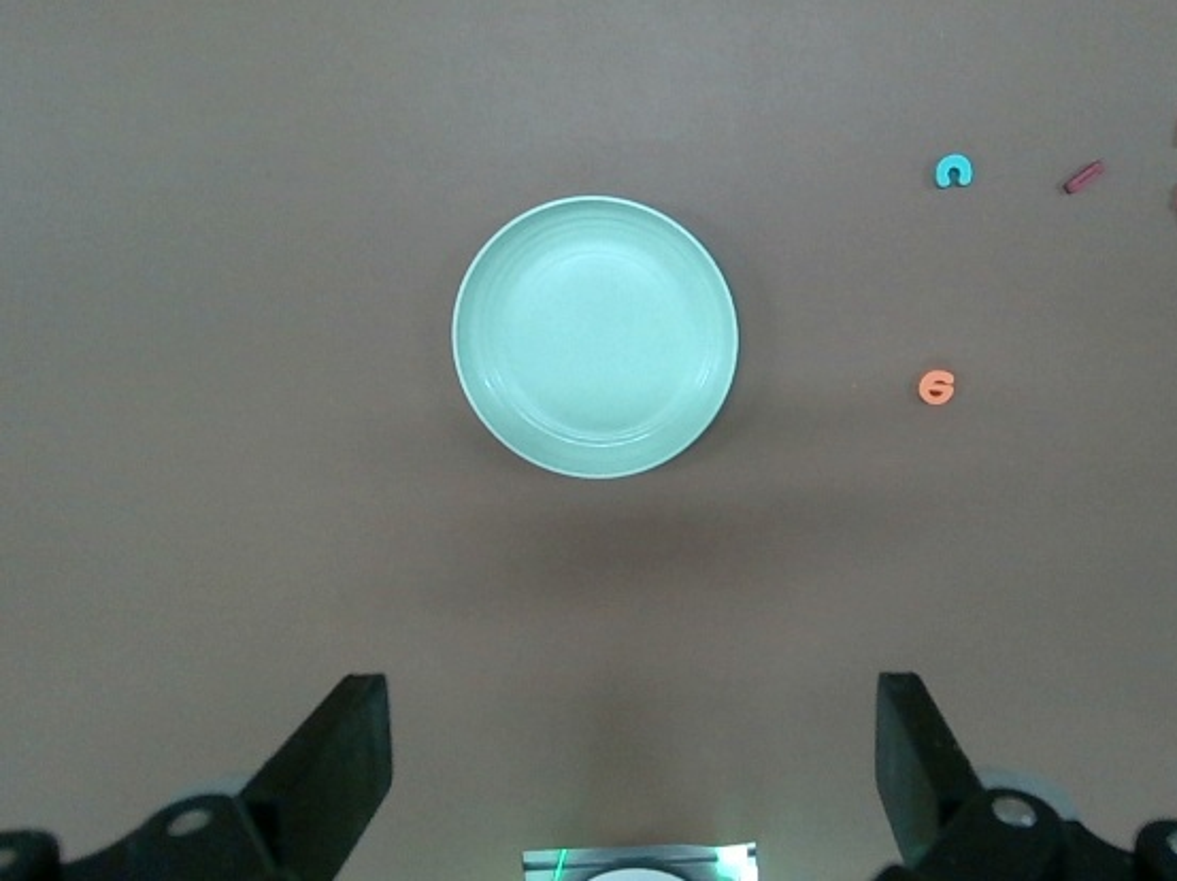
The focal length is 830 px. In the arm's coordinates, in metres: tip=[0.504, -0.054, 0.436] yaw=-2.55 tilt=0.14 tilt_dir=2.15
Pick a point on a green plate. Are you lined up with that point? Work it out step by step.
Green plate: at (599, 339)
Spot straight below the gripper: (674, 327)
Offset right in the picture ≈ -0.055 m
Offset up in the picture ≈ -0.008 m
Picture right, in the arm's axes = (cos(yaw), sin(yaw)) = (cos(-2.55), sin(-2.55)) = (-0.830, -0.558)
Picture up, in the arm's axes = (-sin(yaw), cos(yaw)) = (0.558, -0.830)
Move = offset right × picture right + offset up × picture up = -0.055 × (-0.830, -0.558) + (-0.008) × (0.558, -0.830) = (0.041, 0.037) m
Goal = tip + move = (0.504, -0.054) + (0.041, 0.037) = (0.545, -0.017) m
Length of the move = √(0.041² + 0.037²) = 0.055 m
Lined up (within 0.02 m)? 0.055 ≥ 0.02, so no
